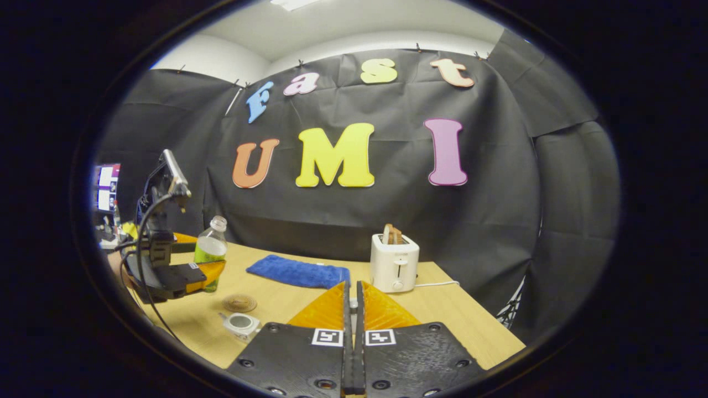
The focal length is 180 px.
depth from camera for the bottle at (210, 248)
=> 26.8 cm
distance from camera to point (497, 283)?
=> 54.1 cm
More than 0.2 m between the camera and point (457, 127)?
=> Yes
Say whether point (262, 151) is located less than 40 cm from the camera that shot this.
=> No
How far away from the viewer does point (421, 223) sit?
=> 65.9 cm
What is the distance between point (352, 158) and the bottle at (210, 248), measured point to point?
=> 61.3 cm
